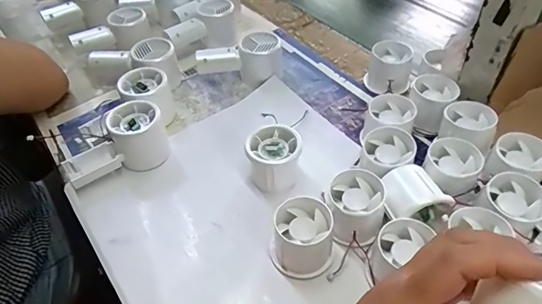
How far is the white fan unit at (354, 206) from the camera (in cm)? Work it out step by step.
Endpoints: (360, 168), (361, 244)
True size ≈ 7.1 cm
Size in pixels = √((361 - 360)² + (244 - 168)²) = 76 px
Focal length ≈ 420 px
Distance from the camera = focal length · true size / size in pixels = 420 · 7.1 / 76 = 39.2 cm
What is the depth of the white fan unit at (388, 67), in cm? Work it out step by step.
Endpoints: (385, 39), (385, 93)
True size ≈ 6.9 cm
Size in pixels = 93 - 39 = 54 px
Distance from the camera = focal length · true size / size in pixels = 420 · 6.9 / 54 = 53.7 cm
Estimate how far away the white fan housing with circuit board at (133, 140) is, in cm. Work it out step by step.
Endpoints: (125, 102), (153, 168)
True size ≈ 8.2 cm
Size in pixels = √((153 - 125)² + (168 - 102)²) = 72 px
Distance from the camera = focal length · true size / size in pixels = 420 · 8.2 / 72 = 47.8 cm
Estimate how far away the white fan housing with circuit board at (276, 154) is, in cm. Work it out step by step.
Endpoints: (273, 124), (273, 192)
True size ≈ 7.1 cm
Size in pixels = 192 - 124 = 68 px
Distance from the camera = focal length · true size / size in pixels = 420 · 7.1 / 68 = 43.9 cm
